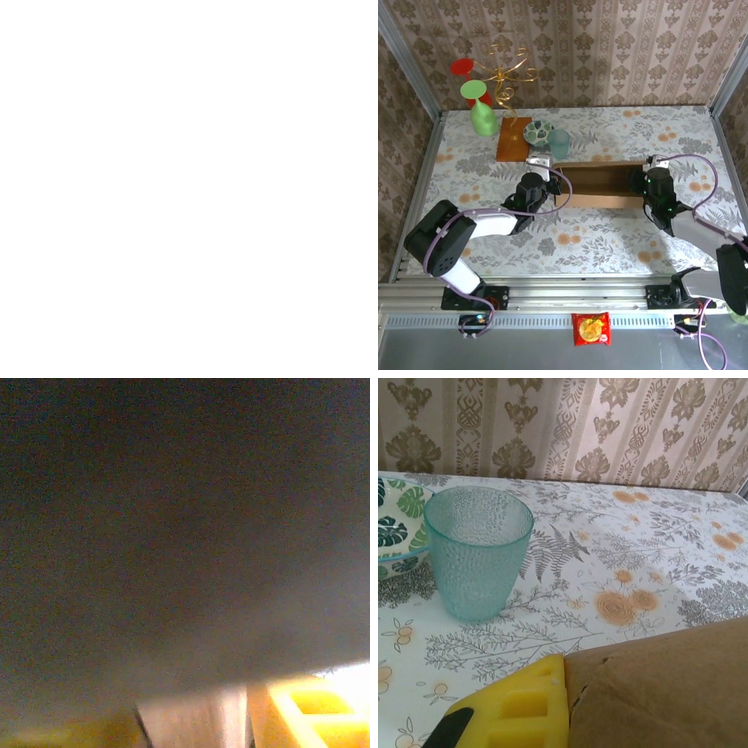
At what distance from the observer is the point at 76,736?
0.191 ft

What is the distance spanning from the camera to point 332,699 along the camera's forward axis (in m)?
0.069

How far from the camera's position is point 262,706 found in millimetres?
75

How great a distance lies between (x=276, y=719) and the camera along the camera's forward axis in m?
0.065

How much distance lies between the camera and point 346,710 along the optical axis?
64 mm

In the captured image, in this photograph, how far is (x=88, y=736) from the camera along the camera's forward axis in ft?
0.188

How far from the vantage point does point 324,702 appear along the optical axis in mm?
70

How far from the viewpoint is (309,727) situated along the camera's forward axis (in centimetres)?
5.7

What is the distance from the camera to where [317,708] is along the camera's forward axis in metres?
0.072
